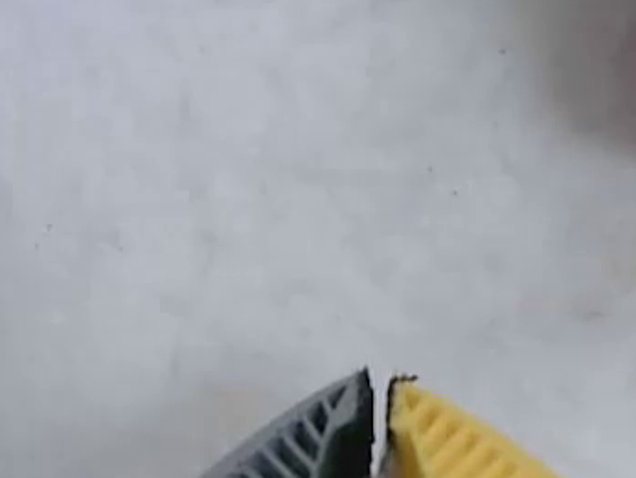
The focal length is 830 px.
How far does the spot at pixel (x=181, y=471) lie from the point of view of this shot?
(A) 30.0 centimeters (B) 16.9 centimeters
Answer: B
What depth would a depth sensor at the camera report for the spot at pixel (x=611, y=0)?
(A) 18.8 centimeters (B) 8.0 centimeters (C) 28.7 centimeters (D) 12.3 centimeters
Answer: A
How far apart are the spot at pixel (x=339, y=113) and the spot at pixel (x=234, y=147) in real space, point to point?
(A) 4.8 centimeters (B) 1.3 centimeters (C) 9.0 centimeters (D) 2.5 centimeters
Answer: D
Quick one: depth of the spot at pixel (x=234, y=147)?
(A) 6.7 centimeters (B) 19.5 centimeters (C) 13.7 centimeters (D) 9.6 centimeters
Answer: B
